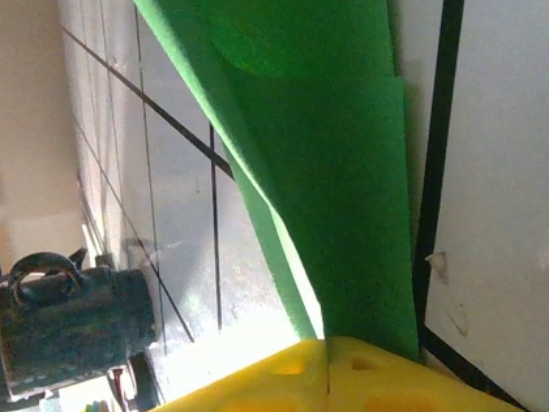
[request] Is it more than 20 centimetres from the camera to the paper at (290, 54)?
[reply] no
[request] Is it more than 13 centimetres from the camera to pixel (174, 297)?
[reply] yes
[request] Is it more than 20 centimetres from the camera to pixel (313, 250)?
[reply] no
[request] Is it more than 20 centimetres from the camera to pixel (121, 98)?
[reply] yes
[request] Is it more than 20 centimetres from the camera to pixel (61, 303)?
[reply] yes
[request] Is it more than 10 centimetres from the camera to pixel (428, 411)?
[reply] no
